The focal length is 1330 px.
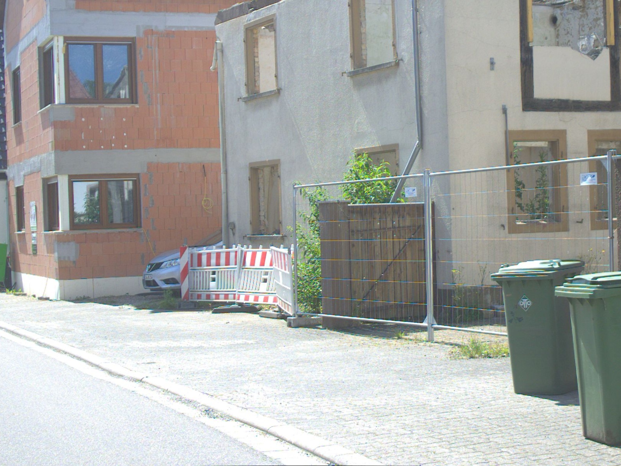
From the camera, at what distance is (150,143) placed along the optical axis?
96.3 feet

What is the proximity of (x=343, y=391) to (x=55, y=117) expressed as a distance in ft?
64.2

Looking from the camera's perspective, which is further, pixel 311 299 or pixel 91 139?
pixel 91 139

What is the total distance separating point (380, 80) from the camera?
20404 millimetres

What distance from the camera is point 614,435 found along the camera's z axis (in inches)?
336

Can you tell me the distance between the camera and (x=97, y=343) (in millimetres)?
18311

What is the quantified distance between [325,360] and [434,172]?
5341mm

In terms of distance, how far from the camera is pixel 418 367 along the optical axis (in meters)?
13.4

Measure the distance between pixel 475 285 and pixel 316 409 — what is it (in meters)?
8.01

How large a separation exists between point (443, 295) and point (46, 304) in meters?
11.8

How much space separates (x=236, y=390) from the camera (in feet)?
41.4

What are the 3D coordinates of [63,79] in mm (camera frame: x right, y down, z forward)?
(-5640, -3499, 30393)

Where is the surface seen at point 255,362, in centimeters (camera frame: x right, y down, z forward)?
(-61, 143, 1478)

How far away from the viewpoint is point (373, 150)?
2067cm

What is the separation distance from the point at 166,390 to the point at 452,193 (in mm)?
6873

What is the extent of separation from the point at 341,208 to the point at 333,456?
361 inches

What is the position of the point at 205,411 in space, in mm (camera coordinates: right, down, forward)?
(-898, 1505, 11330)

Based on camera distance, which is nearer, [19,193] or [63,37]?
[63,37]

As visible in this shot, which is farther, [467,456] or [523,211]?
[523,211]

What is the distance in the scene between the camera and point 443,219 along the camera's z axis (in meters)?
18.8

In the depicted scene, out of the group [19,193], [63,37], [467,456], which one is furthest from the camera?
[19,193]

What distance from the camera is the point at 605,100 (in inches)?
768

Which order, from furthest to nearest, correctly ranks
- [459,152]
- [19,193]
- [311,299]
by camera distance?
[19,193] > [311,299] > [459,152]
